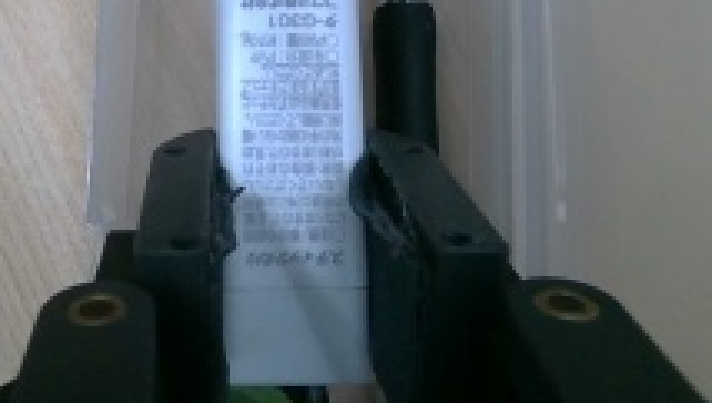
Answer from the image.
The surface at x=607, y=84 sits 5.7 in from the camera.
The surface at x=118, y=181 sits 5.5 in from the camera.
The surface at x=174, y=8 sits 5.6 in from the camera.
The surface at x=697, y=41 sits 5.8 in from the camera.
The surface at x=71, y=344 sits 2.4 in from the camera.
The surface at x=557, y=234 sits 5.7 in from the camera.
